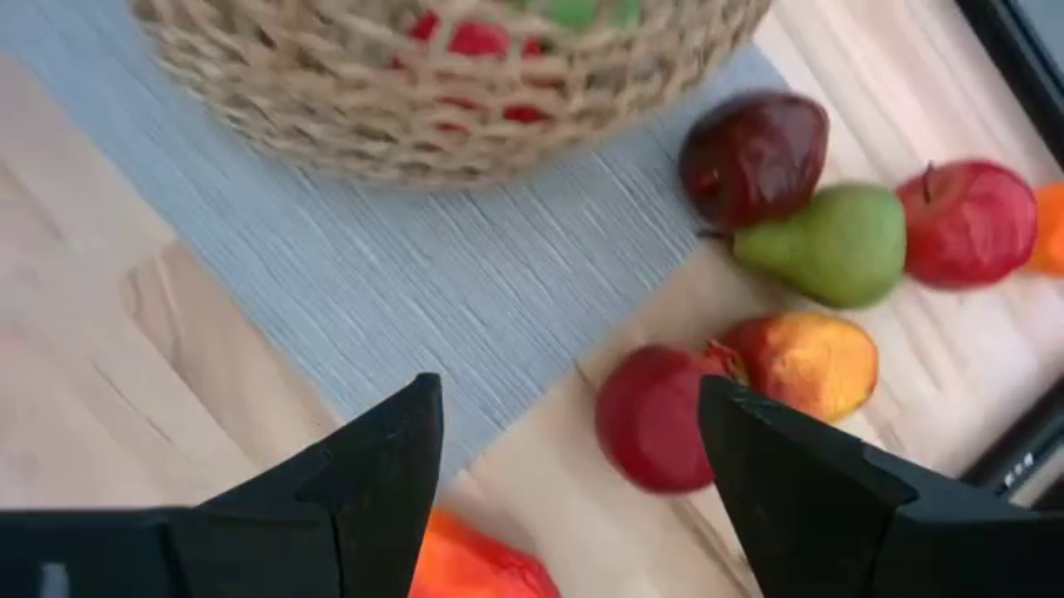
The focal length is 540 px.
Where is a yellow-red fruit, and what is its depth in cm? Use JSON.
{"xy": [805, 364], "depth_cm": 29.2}
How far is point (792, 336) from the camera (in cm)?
29.6
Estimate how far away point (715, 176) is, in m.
0.303
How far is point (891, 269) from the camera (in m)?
0.296
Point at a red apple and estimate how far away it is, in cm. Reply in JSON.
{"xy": [968, 223], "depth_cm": 31.1}
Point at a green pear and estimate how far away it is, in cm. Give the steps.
Pixel: (832, 245)
Edges: (805, 205), (855, 307)
Apparent size = sqrt((855 - 805)**2 + (307 - 205)**2) = 114 px
Physical size ~ 6.7 cm
Depth = focal length * physical size / apparent size = 540 * 6.7 / 114 = 31.7 cm
